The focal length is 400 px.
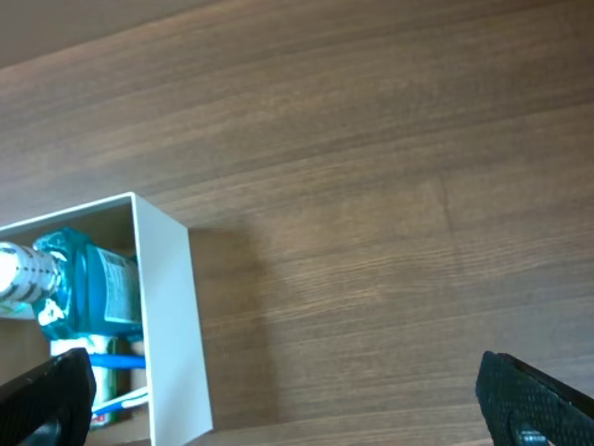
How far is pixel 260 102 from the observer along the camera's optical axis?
43.3 centimetres

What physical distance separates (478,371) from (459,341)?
0.086ft

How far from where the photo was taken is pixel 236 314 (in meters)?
0.370

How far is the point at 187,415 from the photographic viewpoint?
301 mm

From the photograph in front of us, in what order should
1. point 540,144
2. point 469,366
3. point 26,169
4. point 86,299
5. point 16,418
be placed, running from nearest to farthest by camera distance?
point 16,418 → point 86,299 → point 469,366 → point 540,144 → point 26,169

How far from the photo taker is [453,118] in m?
0.393

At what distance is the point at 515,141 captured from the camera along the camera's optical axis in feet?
1.235

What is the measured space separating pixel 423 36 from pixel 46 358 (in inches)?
19.84

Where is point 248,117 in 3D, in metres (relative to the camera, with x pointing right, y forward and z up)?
(-0.052, 0.430, 0.113)

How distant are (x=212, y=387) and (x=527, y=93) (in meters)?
0.406

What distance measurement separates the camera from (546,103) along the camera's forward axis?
383mm

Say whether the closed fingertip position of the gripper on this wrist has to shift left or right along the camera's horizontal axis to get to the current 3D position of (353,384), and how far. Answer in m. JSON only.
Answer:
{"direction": "right", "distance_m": 0.048}

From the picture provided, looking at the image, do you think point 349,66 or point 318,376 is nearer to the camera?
point 318,376

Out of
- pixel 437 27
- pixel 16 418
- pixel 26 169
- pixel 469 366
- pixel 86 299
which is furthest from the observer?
pixel 26 169

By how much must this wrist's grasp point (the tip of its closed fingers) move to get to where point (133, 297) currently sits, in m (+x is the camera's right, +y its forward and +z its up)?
(-0.129, 0.221, -0.025)

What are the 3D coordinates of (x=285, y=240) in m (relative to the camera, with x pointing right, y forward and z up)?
(-0.011, 0.383, -0.017)

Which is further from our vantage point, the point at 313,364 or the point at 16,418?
the point at 313,364

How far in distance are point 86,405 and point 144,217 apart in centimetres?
23.3

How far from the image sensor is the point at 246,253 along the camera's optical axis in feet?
1.263

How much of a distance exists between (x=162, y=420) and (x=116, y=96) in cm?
36.7

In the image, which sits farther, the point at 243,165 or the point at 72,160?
the point at 72,160

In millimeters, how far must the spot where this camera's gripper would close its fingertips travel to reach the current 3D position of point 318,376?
267

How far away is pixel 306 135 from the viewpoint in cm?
41.2

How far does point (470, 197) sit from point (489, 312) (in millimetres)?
103

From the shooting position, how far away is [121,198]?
30.6cm

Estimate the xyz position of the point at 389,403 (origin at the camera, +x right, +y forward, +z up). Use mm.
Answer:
(76, 329, -148)

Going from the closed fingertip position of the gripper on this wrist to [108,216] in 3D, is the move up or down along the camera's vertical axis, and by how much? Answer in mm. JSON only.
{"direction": "up", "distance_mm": 40}
